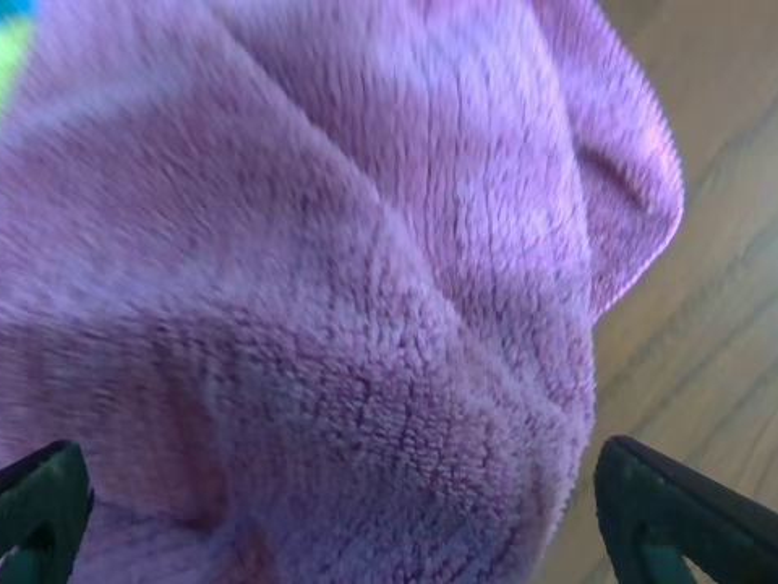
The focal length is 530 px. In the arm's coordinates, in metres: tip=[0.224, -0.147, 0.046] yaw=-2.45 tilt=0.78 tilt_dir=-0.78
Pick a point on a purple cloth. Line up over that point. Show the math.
Purple cloth: pixel (282, 242)
Spot straight below the gripper: (352, 482)
Offset right in the image ≈ -0.011 m
Offset up in the image ≈ 0.048 m
Image right, in the arm's axes = (cos(yaw), sin(yaw)) = (cos(-2.45), sin(-2.45)) = (-0.770, -0.638)
Image up, in the arm's axes = (-sin(yaw), cos(yaw)) = (0.638, -0.770)
Move = offset right * image right + offset up * image up = -0.011 * (-0.770, -0.638) + 0.048 * (0.638, -0.770) = (0.039, -0.030) m
Target = tip + move = (0.224, -0.147) + (0.039, -0.030) = (0.263, -0.177) m
Distance to move = sqrt(0.039^2 + (-0.030)^2) = 0.049 m
Lined up before the move (within 0.02 m)? 0.049 >= 0.02, so no
